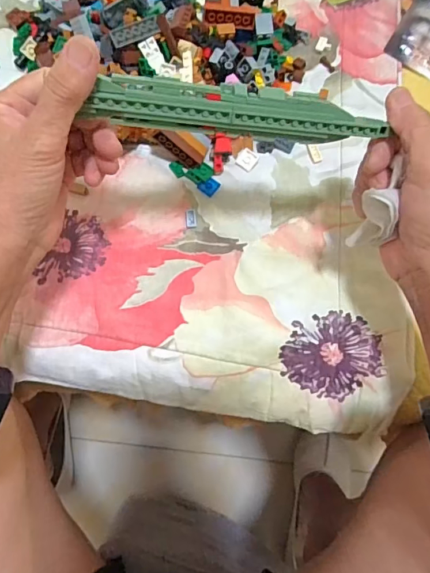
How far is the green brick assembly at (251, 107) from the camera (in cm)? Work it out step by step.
Endpoints: (88, 97), (390, 127)
Real size: about 18.6 cm
Apparent size = sqrt((390 - 88)^2 + (127 - 97)^2) = 303 px
Focal length: about 450 px
Distance from the camera = focal length * real size / apparent size = 450 * 18.6 / 303 = 27.6 cm
